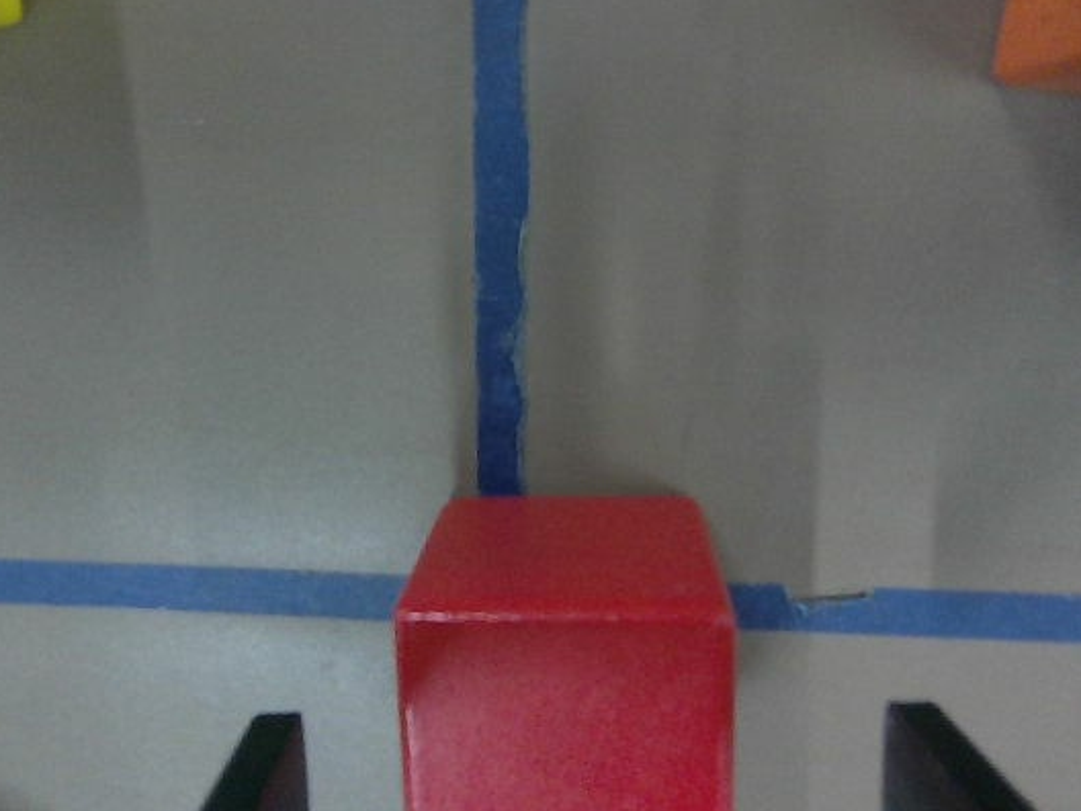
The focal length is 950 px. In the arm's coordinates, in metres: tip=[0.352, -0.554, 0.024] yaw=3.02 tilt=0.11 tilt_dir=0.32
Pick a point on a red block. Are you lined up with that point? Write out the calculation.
Red block: pixel (566, 680)
Where the gripper would land: (588, 727)
Error right in the image ≈ -0.002 m
Error up in the image ≈ 0.019 m
Image right, in the arm's axes = (cos(yaw), sin(yaw)) = (cos(3.02), sin(3.02)) = (-0.993, 0.121)
Image up, in the arm's axes = (-sin(yaw), cos(yaw)) = (-0.121, -0.993)
Move = error right × image right + error up × image up = -0.002 × (-0.993, 0.121) + 0.019 × (-0.121, -0.993) = (0.000, -0.019) m
Goal = tip + move = (0.352, -0.554) + (0.000, -0.019) = (0.352, -0.573) m
Distance to move = √(0.000² + (-0.019)²) = 0.019 m
Lined up (within 0.02 m)? 0.019 < 0.02, so yes
